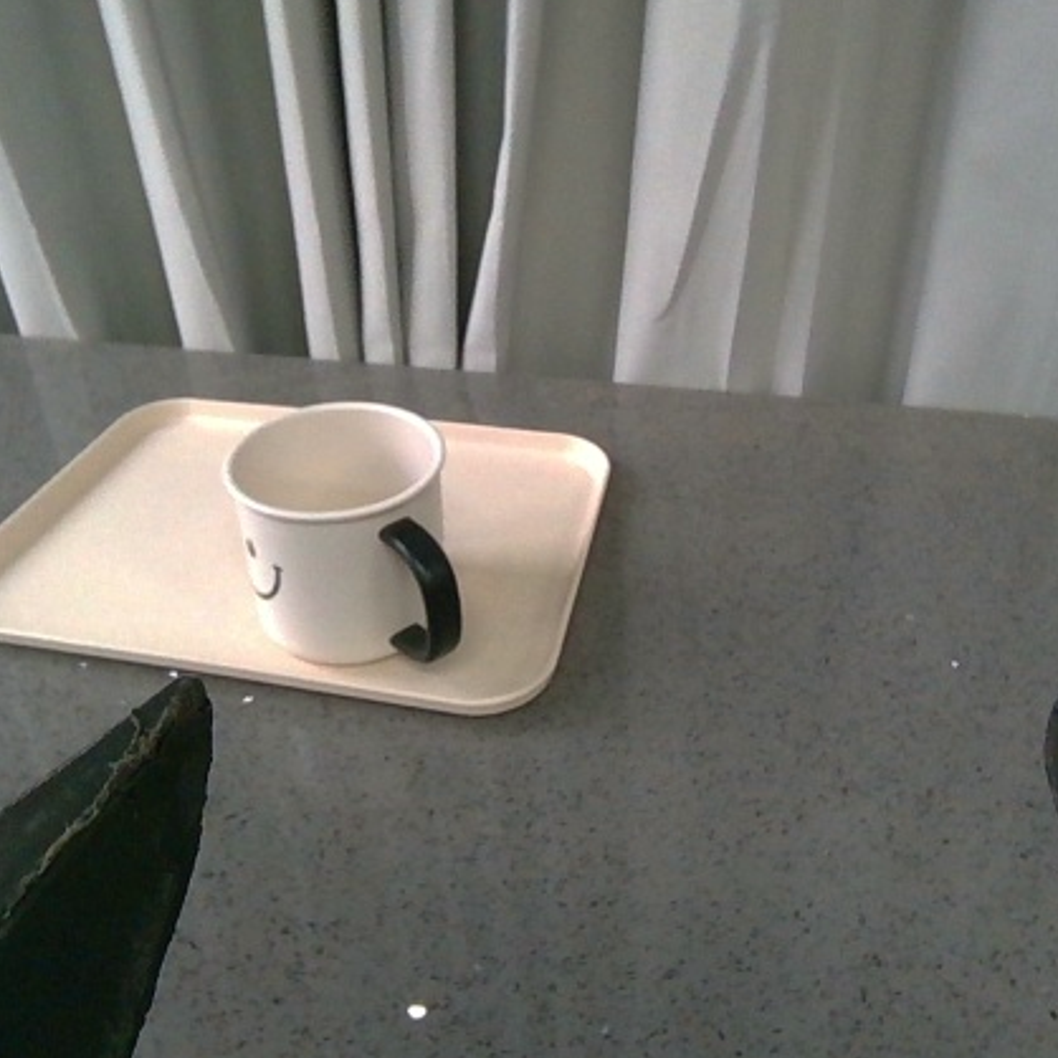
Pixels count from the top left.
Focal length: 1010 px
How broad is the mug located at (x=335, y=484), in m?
Around 0.082 m
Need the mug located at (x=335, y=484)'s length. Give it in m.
Around 0.118 m
